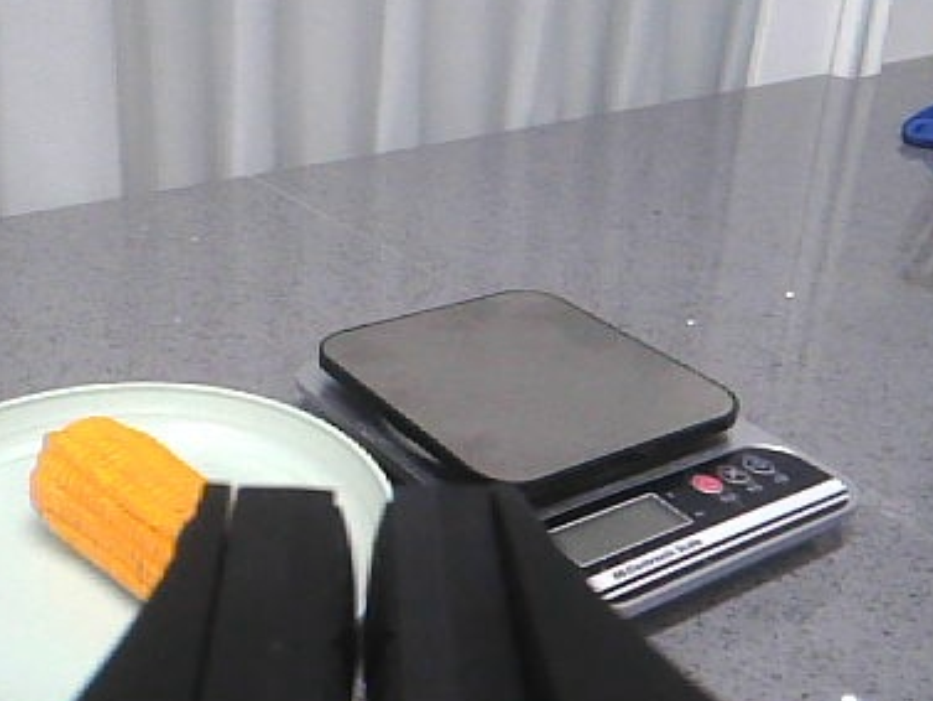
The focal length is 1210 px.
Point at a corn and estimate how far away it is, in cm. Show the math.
Pixel: (115, 491)
Endpoints: (74, 545), (155, 442)
Span in pixels = sqrt((155 - 74)**2 + (545 - 442)**2) = 131 px
Actual span ~ 4.5 cm
Distance = focal length * actual span / span in pixels = 1210 * 4.5 / 131 = 41.6 cm
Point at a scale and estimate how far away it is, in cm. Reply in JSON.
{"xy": [654, 489], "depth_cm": 46.2}
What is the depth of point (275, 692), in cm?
8.4
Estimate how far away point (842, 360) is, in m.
0.62
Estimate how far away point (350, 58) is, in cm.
92.0
